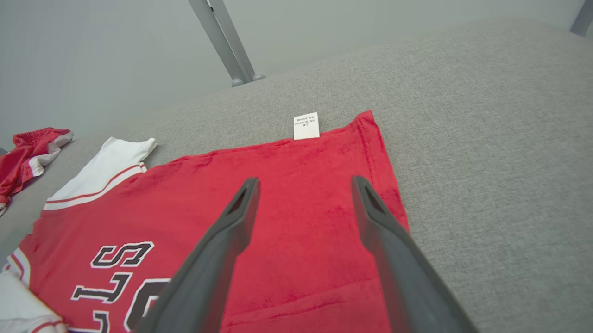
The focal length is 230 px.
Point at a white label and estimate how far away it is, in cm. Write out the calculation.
Pixel: (305, 126)
Edges: (293, 127), (318, 124)
Size in the image = √((318 − 293)² + (127 − 124)²) = 25 px
Actual size ≈ 2.6 cm
Depth = focal length × actual size / size in the image = 230 × 2.6 / 25 = 23.9 cm
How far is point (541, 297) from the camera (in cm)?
12.3
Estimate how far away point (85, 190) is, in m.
0.30
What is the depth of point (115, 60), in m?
0.62
